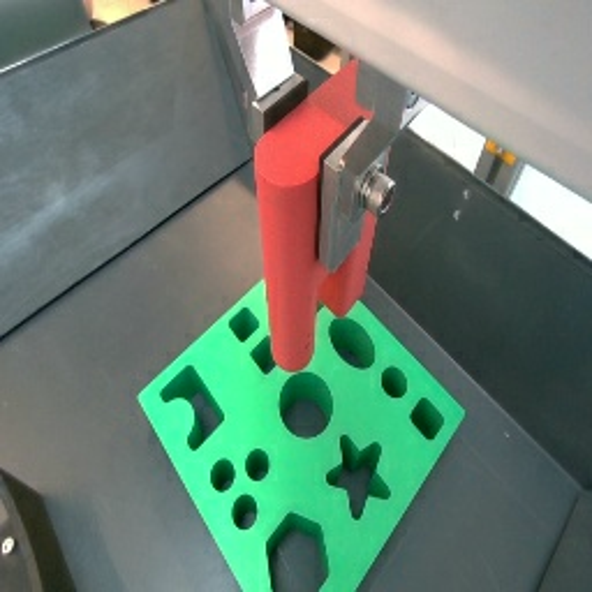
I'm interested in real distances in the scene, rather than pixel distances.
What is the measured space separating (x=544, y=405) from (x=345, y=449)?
20.9 centimetres

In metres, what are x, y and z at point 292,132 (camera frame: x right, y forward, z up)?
(0.001, 0.123, 0.042)

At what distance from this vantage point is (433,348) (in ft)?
1.43

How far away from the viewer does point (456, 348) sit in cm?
42.3

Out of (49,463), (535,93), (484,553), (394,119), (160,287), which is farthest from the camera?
(160,287)

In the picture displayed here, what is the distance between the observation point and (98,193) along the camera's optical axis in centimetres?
47.6

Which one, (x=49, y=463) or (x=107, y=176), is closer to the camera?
(x=49, y=463)

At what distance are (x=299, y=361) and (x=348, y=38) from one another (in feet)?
0.39

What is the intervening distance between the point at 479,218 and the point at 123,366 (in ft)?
1.35

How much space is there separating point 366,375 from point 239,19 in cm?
29.8

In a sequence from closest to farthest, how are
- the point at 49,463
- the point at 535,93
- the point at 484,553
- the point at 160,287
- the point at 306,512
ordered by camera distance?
the point at 535,93 → the point at 306,512 → the point at 484,553 → the point at 49,463 → the point at 160,287

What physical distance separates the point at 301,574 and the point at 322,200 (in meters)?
0.30

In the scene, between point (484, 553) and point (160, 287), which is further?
point (160, 287)

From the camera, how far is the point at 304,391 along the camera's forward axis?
0.39 m

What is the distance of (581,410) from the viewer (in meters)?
0.34

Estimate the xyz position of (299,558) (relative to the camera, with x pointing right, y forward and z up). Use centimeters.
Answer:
(0.9, 33.3, -18.3)

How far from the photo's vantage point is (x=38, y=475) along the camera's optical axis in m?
0.37

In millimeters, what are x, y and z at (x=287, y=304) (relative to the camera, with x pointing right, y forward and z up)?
(-1, 147, -3)

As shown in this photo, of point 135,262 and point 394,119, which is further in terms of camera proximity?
point 135,262

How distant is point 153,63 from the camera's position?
495 millimetres

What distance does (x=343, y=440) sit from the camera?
0.34m

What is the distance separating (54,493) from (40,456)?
0.124 ft

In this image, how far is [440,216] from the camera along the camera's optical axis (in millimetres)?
393
